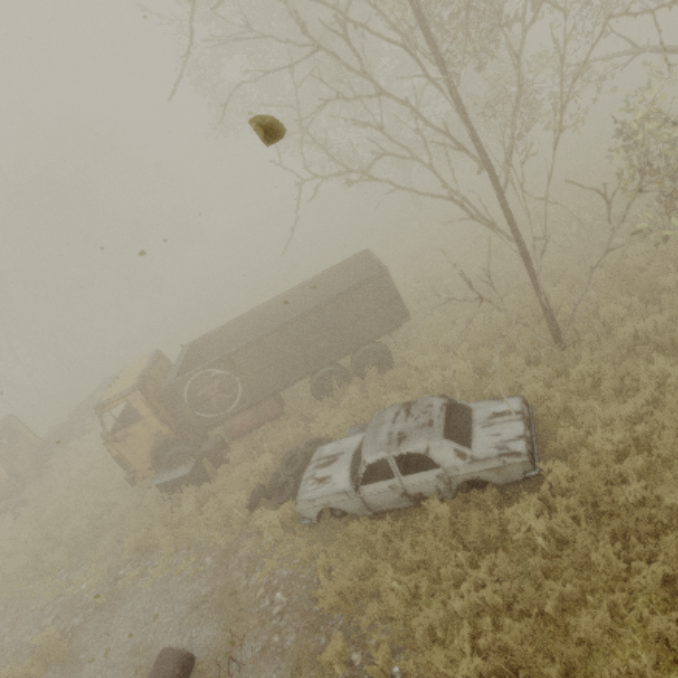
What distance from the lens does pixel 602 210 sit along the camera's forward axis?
1423 centimetres

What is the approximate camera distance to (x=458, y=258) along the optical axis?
16.7m

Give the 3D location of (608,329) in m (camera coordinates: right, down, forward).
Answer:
(5.61, -0.19, 9.73)

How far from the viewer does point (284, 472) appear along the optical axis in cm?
1068

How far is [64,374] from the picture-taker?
32.8 meters

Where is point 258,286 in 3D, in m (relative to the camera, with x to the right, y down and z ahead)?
(-4.28, -2.82, 28.19)

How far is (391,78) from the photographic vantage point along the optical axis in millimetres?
21597

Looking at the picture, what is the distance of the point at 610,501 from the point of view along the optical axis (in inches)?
240

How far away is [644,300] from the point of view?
384 inches

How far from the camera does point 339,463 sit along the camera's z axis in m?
9.02

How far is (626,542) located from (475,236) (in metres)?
14.4

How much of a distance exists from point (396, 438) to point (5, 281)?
29578mm

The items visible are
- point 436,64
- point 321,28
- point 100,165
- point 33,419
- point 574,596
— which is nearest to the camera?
point 574,596

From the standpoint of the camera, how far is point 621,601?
5.16 metres

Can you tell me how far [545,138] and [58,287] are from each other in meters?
30.1

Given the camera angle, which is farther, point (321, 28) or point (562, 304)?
point (321, 28)

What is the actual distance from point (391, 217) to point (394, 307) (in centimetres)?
1579

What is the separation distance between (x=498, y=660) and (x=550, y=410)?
4238 millimetres

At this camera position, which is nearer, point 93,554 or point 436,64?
point 436,64

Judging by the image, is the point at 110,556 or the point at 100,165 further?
the point at 100,165

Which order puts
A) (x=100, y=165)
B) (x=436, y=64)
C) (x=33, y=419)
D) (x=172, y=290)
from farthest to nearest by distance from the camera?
(x=100, y=165)
(x=172, y=290)
(x=33, y=419)
(x=436, y=64)
